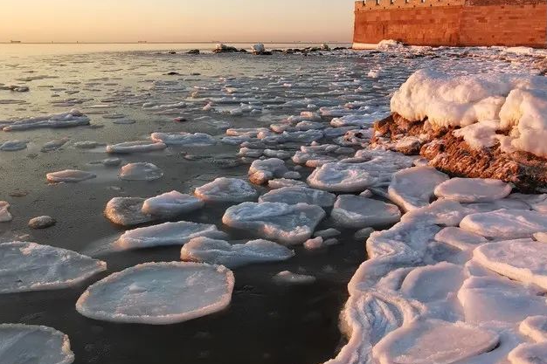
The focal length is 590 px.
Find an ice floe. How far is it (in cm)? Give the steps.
Location: (158, 293)
Opposite edges: (75, 303), (233, 285)
Span in pixels = √((233 - 75)² + (303 - 285)²) = 159 px
Real span ≈ 94.7 cm
Depth = focal length · real span / span in pixels = 590 · 94.7 / 159 = 351.4 cm
